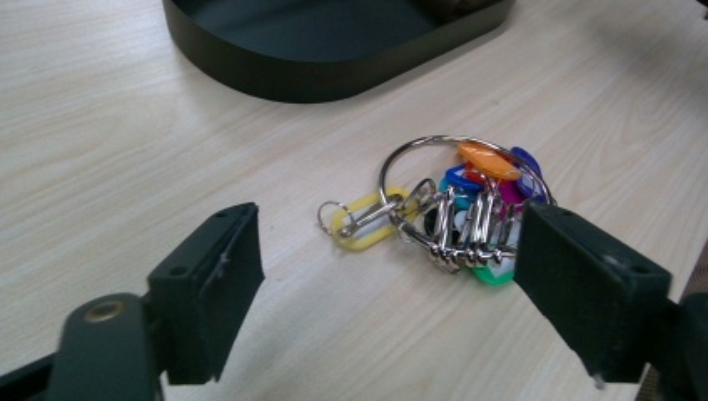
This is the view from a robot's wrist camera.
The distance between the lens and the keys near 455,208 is 0.174 meters.
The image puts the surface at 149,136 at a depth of 0.175 meters.
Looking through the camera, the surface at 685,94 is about 0.309 meters away.
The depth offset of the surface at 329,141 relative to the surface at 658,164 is -0.053 meters.
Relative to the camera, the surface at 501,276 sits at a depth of 0.168 meters.
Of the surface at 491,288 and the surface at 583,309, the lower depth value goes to the surface at 583,309.
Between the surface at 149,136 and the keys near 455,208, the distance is 0.152 meters.
